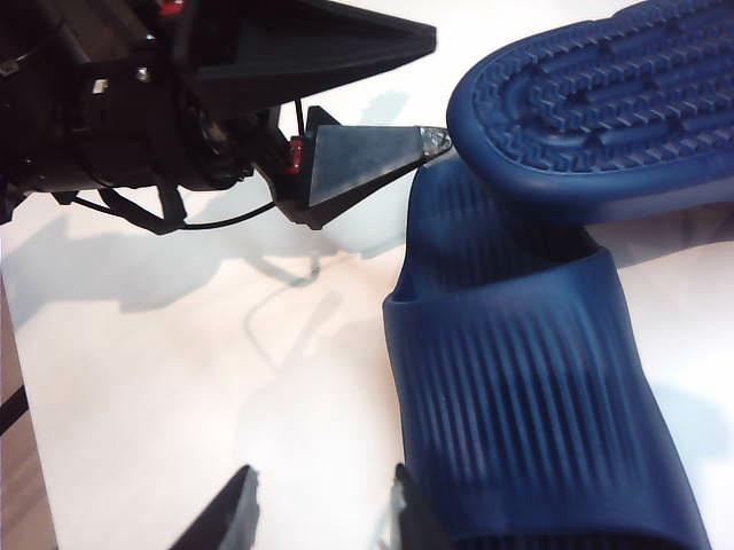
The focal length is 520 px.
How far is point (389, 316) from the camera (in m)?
0.24
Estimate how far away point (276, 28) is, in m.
0.19
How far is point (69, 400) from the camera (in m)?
0.39
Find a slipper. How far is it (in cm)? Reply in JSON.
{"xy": [539, 444], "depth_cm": 18.4}
